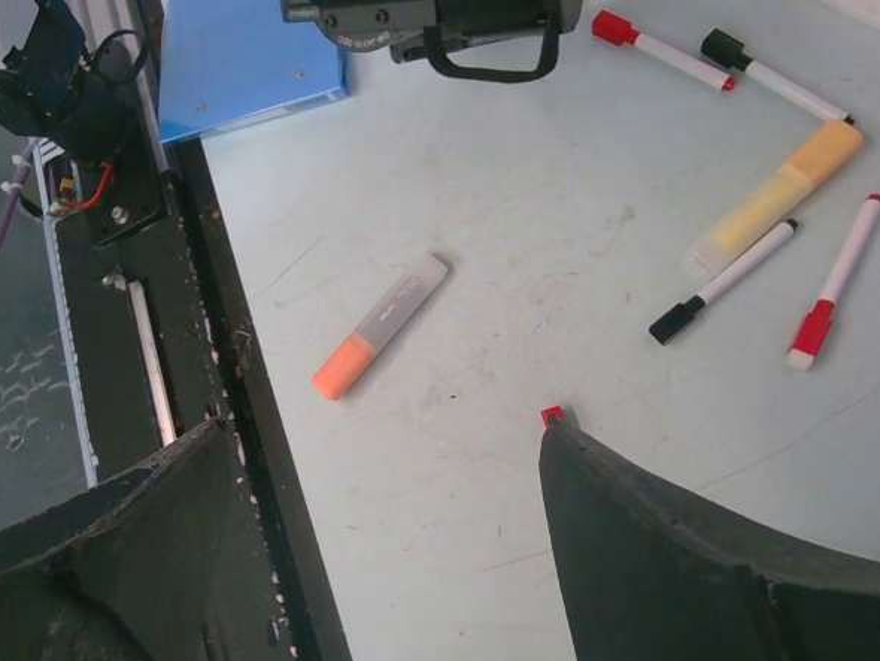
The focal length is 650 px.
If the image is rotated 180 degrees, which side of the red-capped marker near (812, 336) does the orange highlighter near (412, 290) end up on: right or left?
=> right
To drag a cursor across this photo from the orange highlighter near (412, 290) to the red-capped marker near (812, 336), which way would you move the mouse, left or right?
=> right
